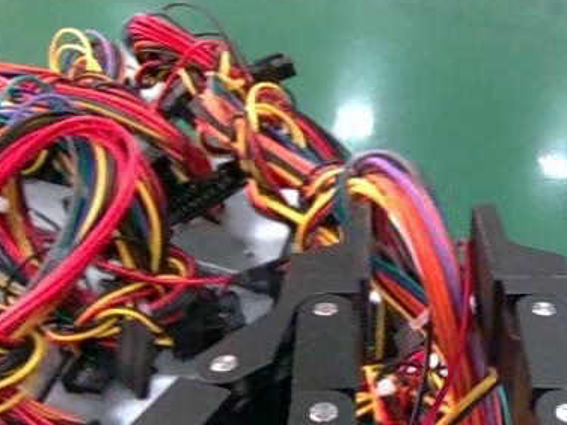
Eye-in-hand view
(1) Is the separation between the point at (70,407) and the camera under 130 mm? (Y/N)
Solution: N
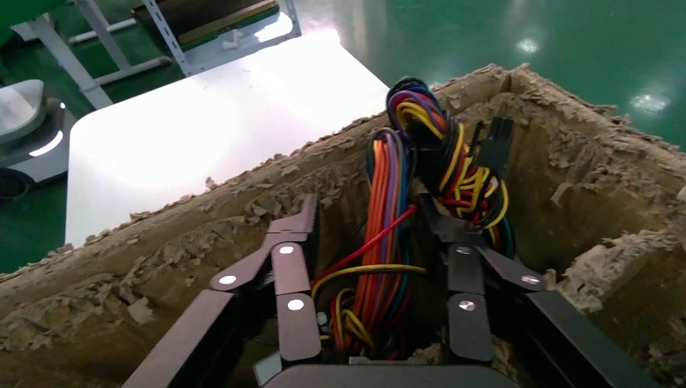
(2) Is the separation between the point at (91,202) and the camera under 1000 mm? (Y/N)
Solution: Y
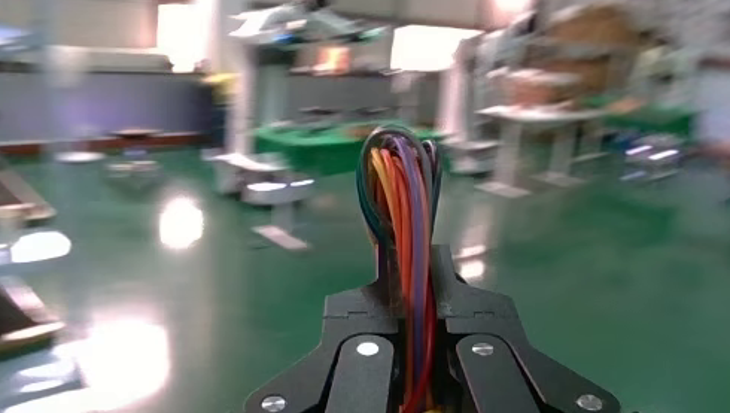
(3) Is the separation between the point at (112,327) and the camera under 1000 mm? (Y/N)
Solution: N
